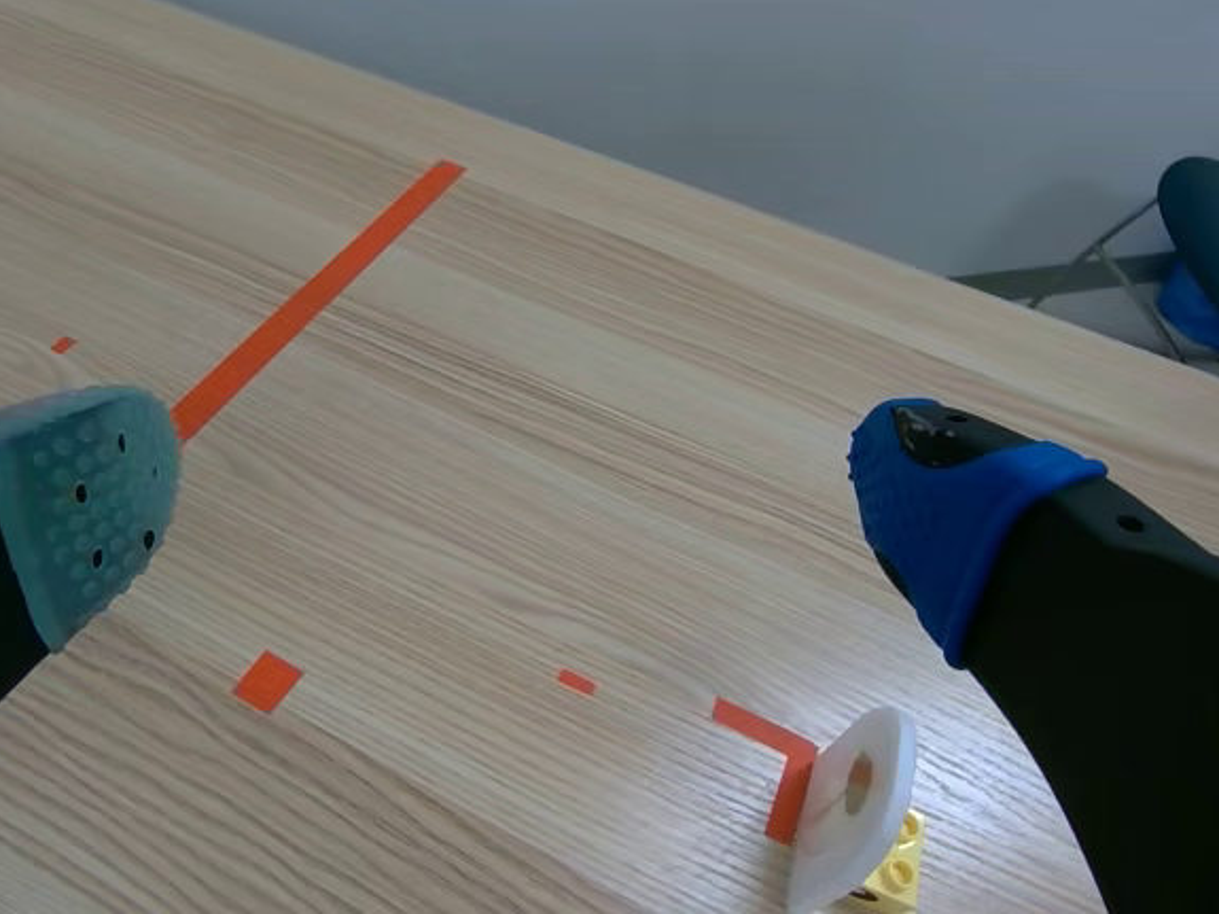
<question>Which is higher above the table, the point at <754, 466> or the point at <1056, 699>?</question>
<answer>It's the point at <1056, 699>.</answer>
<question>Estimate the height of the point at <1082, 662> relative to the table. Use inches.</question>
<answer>Its height is 10.3 inches.</answer>
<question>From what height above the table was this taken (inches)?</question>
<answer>It's 13.1 inches up.</answer>
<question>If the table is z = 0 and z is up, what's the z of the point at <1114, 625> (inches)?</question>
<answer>It's 10.5 inches up.</answer>
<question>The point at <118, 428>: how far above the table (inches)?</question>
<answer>It's 9.8 inches up.</answer>
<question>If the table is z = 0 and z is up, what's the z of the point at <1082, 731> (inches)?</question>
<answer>It's 10.1 inches up.</answer>
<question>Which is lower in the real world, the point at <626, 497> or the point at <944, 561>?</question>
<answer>It's the point at <626, 497>.</answer>
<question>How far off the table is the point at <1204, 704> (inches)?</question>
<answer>It's 10.7 inches up.</answer>
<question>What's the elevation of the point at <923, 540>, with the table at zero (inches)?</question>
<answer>It's 9.8 inches up.</answer>
